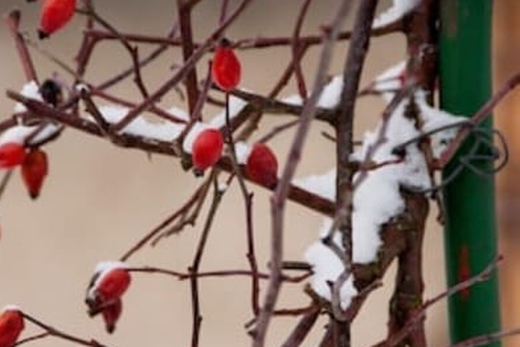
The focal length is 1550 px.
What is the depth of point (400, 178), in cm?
55.4
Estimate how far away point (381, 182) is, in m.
0.556
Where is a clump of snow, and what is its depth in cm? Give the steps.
Position in the image: (379, 188)
Endpoints: (315, 292), (429, 103)
Apparent span = sqrt((429 - 315)^2 + (292 - 103)^2) = 221 px
Physical span: about 7.8 cm
Depth = focal length * physical span / apparent span = 1550 * 7.8 / 221 = 54.7 cm
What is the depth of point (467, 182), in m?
0.571
